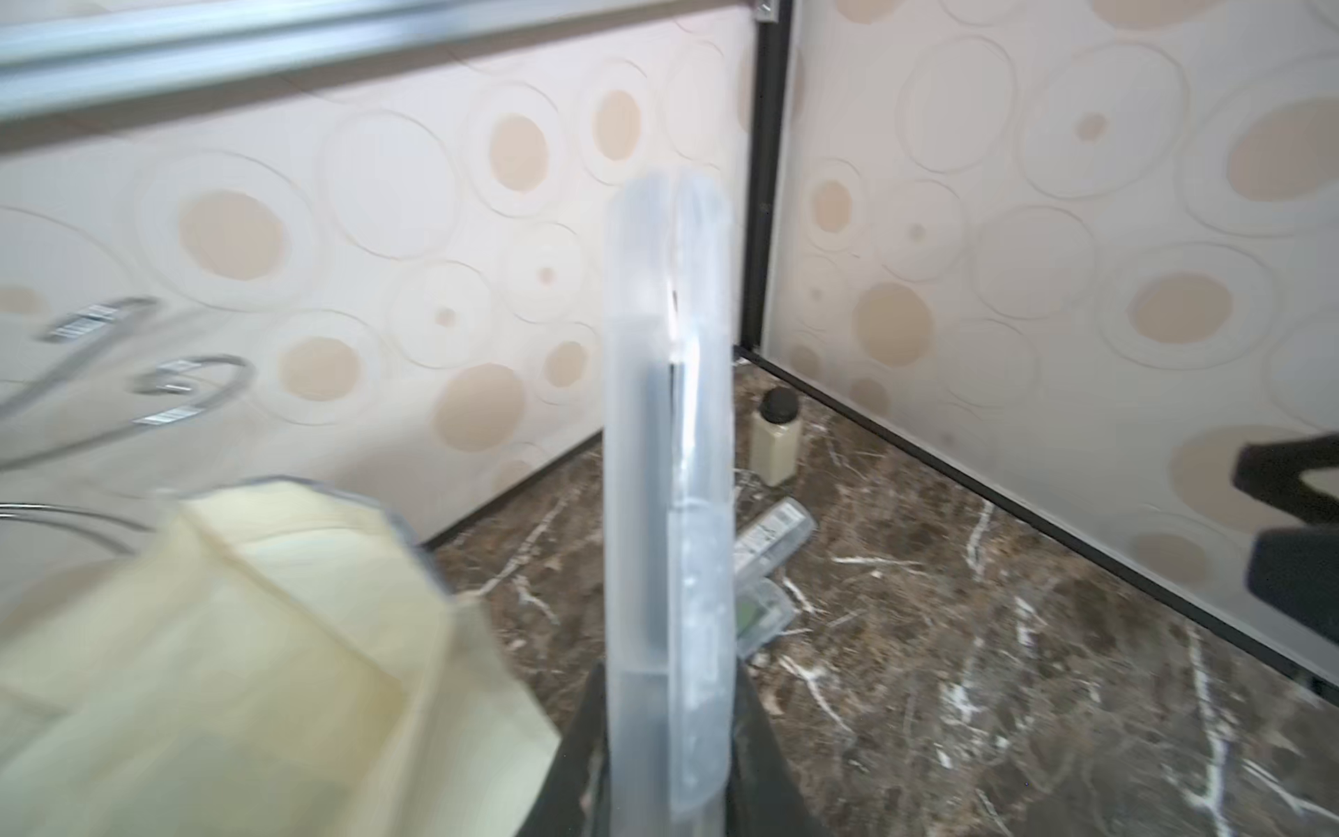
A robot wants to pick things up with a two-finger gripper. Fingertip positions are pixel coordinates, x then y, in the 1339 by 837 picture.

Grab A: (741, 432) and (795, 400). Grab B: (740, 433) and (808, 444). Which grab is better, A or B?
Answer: A

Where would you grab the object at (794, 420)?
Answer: [[743, 418], [809, 428]]

